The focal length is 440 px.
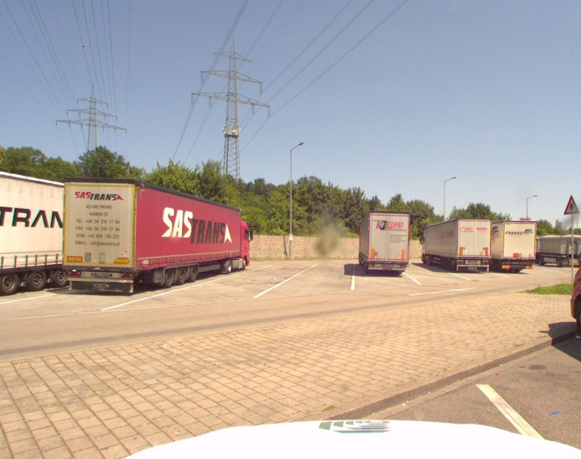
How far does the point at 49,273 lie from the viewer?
1805 centimetres

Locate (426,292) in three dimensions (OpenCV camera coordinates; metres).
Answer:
(5.46, 2.46, 16.57)

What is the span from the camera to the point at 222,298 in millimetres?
15808

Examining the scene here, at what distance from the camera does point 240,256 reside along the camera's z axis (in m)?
29.2

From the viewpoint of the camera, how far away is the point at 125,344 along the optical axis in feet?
22.5

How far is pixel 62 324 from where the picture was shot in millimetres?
10376

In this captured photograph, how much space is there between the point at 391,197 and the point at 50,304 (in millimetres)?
60704

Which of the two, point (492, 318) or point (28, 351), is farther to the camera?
point (492, 318)

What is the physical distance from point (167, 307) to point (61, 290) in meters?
6.63

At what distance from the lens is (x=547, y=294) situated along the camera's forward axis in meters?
13.2

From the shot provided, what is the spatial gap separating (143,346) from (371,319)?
14.8 feet

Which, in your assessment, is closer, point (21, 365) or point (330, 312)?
point (21, 365)

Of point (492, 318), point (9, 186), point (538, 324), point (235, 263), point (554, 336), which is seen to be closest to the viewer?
point (554, 336)

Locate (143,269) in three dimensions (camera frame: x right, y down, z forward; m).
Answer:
(-5.13, 1.45, 16.51)

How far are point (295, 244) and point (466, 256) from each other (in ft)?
75.7

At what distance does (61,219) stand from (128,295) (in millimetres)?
4725

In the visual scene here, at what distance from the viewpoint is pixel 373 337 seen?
703 cm

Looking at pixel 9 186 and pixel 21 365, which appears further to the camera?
pixel 9 186

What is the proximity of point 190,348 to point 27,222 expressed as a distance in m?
12.8

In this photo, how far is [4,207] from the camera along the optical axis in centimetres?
1580

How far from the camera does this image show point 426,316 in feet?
30.7

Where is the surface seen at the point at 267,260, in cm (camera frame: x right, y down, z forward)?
(-215, 325, 4668)

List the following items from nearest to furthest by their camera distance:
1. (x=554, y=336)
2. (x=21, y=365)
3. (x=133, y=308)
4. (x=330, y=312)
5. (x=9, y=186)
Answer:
1. (x=21, y=365)
2. (x=554, y=336)
3. (x=330, y=312)
4. (x=133, y=308)
5. (x=9, y=186)
